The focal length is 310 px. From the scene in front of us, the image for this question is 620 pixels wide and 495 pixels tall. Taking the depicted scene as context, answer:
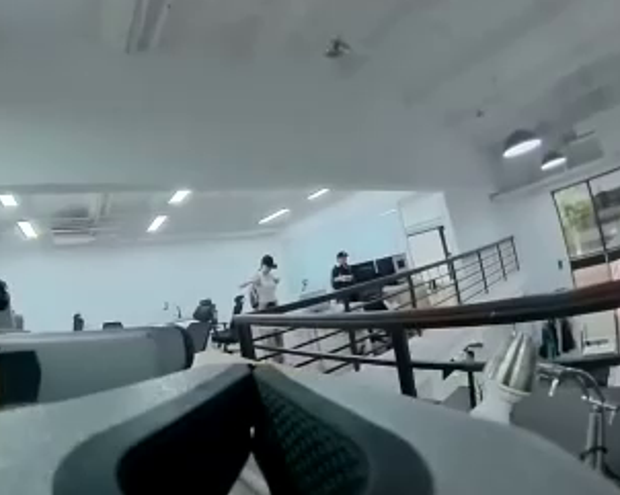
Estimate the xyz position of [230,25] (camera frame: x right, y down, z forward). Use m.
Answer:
(-0.671, -2.025, 2.324)

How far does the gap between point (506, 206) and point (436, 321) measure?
665.4 cm

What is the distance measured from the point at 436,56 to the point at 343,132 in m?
1.691

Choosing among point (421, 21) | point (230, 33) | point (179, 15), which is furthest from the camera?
point (421, 21)

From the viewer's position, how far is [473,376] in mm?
810

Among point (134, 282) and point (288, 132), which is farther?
point (134, 282)

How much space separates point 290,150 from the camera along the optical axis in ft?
9.769

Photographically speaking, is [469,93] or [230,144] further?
[469,93]

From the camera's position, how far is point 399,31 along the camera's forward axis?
3.000m

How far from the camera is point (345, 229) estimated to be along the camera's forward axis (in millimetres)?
5677

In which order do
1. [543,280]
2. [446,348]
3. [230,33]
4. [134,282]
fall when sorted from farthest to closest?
[543,280], [134,282], [446,348], [230,33]

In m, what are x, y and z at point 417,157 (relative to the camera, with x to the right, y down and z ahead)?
(1.635, -1.311, 4.460)

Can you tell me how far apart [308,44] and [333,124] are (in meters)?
0.939

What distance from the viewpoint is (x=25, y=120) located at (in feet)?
4.945

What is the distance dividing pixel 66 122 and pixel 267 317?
80.68 inches

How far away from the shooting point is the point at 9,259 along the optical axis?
382.9cm

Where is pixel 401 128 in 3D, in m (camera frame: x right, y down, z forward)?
(1.362, -1.688, 4.265)

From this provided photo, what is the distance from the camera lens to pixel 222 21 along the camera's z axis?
7.347ft

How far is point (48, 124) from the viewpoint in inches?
63.47

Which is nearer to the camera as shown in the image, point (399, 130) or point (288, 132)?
point (288, 132)

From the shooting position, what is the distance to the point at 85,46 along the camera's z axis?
176.3 centimetres

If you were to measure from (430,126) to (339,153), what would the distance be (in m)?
2.377

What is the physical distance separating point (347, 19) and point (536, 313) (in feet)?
10.197
